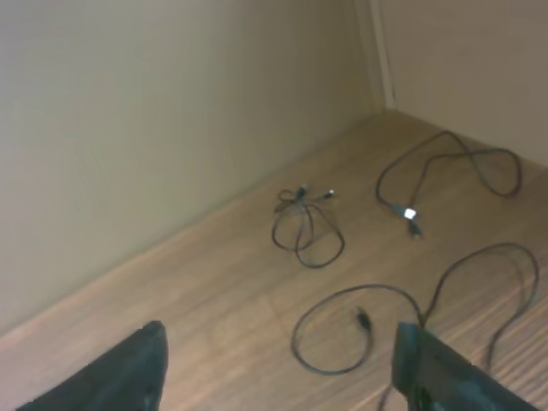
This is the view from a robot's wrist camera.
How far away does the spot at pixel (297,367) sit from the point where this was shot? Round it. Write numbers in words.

Forty-seven centimetres.

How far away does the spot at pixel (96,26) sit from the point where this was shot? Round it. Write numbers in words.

Fifty-nine centimetres.

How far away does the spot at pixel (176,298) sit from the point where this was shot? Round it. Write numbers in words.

Sixty-five centimetres.

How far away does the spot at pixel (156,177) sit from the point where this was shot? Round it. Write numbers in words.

Seventy-four centimetres.

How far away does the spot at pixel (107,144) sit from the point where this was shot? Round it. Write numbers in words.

Sixty-eight centimetres.

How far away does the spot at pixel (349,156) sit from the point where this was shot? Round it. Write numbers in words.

Seventy-nine centimetres.

